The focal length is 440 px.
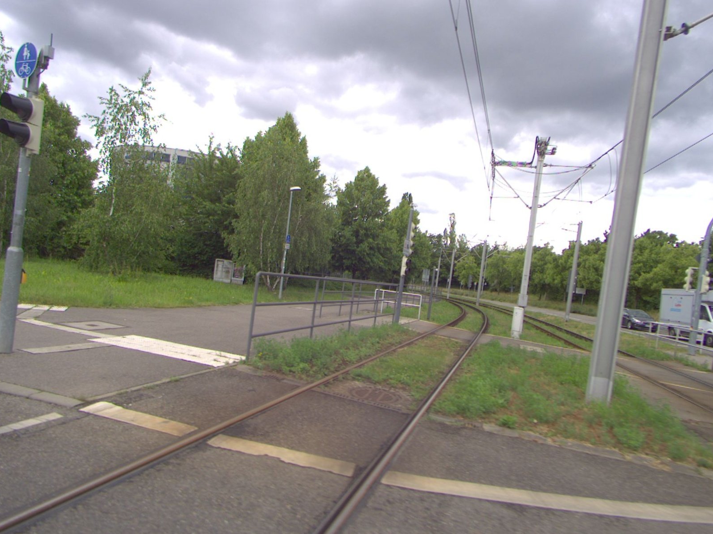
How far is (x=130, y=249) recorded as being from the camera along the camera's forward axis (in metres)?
17.4

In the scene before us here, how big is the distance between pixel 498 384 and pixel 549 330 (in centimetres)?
2152

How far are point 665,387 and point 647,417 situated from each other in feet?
15.6

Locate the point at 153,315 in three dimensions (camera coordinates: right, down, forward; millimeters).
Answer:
(-5004, 1148, 10773)

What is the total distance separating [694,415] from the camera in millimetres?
7320

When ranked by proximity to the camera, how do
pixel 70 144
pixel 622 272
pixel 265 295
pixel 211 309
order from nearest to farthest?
pixel 622 272, pixel 211 309, pixel 265 295, pixel 70 144

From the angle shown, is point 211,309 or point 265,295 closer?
point 211,309

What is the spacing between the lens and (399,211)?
47.8 metres

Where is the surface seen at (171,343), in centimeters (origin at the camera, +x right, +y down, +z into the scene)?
(-322, 128, 759)

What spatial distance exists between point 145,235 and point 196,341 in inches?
419

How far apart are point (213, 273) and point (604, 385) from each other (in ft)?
89.8

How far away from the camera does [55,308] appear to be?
1008cm

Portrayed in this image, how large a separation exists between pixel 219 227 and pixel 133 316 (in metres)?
20.3

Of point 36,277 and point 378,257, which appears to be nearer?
point 36,277

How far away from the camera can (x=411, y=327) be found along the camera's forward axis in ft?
51.8

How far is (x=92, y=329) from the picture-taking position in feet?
26.7

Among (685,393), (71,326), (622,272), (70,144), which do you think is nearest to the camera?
(622,272)

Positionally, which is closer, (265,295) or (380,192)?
(265,295)

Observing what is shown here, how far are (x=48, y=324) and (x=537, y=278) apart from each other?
7623 centimetres

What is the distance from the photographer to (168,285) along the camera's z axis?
15985 millimetres

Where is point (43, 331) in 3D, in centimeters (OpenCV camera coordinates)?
(-526, 105, 731)

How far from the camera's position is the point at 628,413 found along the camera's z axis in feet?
21.0

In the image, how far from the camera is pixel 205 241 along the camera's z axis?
29.9 meters
